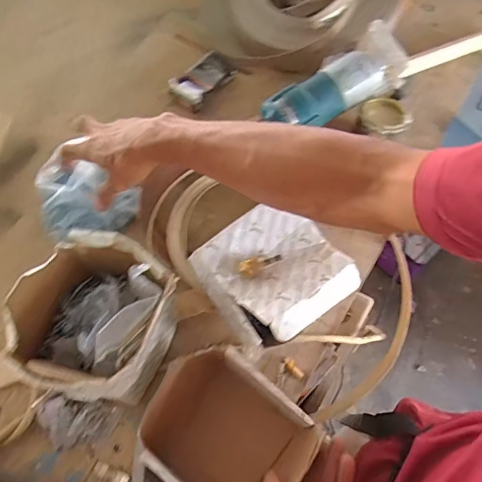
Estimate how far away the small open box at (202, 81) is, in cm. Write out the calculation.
Edge pixels: (178, 99), (224, 58)
Physical size ≈ 9.8 cm
Apparent size = √((224 - 178)² + (99 - 58)²) = 62 px
Focal length ≈ 450 px
Depth = focal length × physical size / apparent size = 450 × 9.8 / 62 = 71.1 cm
